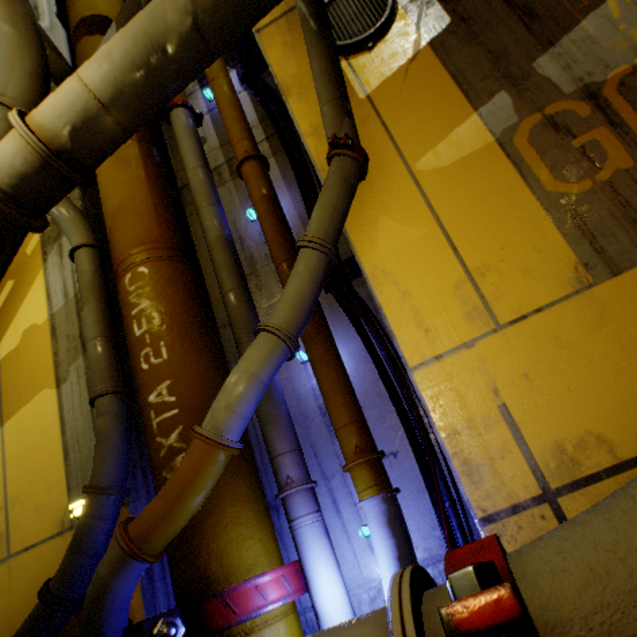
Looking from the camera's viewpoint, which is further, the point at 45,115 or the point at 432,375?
the point at 45,115

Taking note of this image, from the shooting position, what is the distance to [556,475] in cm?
236

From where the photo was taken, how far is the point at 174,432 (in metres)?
3.15

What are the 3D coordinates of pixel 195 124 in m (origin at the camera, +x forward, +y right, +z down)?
(4.97, -1.29, -2.03)

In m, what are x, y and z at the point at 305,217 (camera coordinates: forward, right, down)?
(4.34, -0.11, -0.95)

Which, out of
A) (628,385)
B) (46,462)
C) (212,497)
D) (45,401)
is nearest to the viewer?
(628,385)

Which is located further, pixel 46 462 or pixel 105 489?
pixel 46 462

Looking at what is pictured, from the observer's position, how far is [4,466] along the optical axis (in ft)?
13.1

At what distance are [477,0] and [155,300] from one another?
12.3ft

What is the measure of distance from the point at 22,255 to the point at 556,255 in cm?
522

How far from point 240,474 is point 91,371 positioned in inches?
62.1

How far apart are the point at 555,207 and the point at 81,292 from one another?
3920mm

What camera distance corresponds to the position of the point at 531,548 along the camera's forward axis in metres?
1.50

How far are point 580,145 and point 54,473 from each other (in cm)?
490

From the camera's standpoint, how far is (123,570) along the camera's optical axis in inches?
96.4

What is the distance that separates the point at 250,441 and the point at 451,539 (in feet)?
5.93

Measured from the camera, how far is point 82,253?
4.23m

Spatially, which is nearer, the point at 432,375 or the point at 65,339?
the point at 432,375

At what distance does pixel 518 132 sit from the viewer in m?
3.30

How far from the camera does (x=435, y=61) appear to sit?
3857mm

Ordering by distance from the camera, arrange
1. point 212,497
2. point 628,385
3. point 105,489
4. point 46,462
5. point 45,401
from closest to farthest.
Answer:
1. point 628,385
2. point 212,497
3. point 105,489
4. point 46,462
5. point 45,401

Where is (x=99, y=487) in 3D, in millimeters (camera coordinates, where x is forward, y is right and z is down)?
(3167, -1584, 1247)

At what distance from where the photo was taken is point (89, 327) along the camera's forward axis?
3841 millimetres
